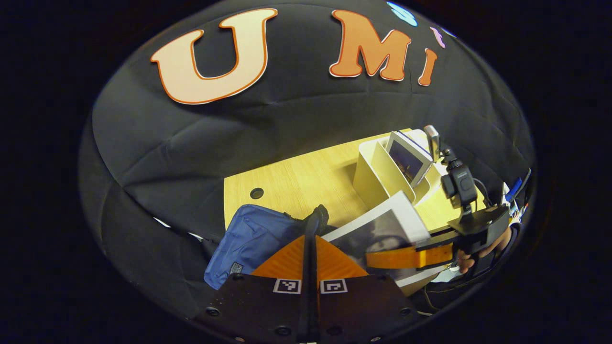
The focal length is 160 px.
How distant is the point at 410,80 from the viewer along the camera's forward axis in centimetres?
39.8

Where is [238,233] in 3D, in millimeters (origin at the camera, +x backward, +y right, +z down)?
(-356, -180, 174)

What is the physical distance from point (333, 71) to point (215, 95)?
339 millimetres

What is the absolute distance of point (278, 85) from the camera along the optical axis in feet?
1.146

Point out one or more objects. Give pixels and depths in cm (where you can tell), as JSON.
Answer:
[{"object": "blue schoolbag", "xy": [248, 241], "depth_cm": 34.8}, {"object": "cream bookshelf", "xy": [377, 174]}, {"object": "light wooden desk", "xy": [296, 184], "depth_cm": 60.0}, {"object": "bag", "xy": [319, 219]}]

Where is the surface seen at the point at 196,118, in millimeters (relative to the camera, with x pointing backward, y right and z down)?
(-335, -320, -194)

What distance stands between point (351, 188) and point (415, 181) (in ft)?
0.813

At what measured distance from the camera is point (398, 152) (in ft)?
1.361

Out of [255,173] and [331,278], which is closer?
[331,278]

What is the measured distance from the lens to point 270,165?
2.222 feet

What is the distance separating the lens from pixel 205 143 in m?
0.428

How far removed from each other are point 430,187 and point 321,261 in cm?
46.3

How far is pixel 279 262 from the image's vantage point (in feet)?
0.304

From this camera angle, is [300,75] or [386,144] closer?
[300,75]

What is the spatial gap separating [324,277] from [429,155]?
0.413 meters

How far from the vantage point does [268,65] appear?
0.903 ft

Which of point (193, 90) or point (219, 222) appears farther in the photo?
point (219, 222)

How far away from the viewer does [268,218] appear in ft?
1.275
